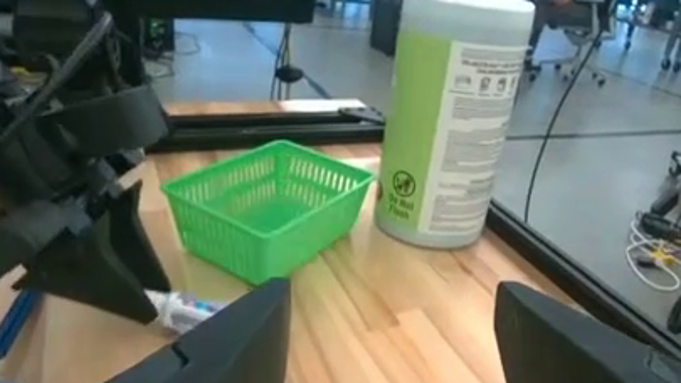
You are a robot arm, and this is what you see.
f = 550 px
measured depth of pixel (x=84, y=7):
31.1cm
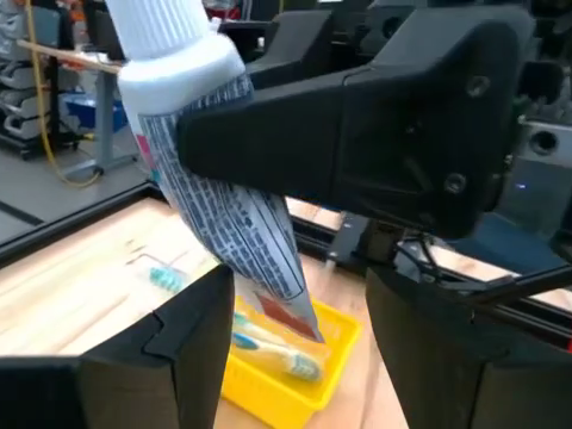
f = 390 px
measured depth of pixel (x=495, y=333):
6.7cm
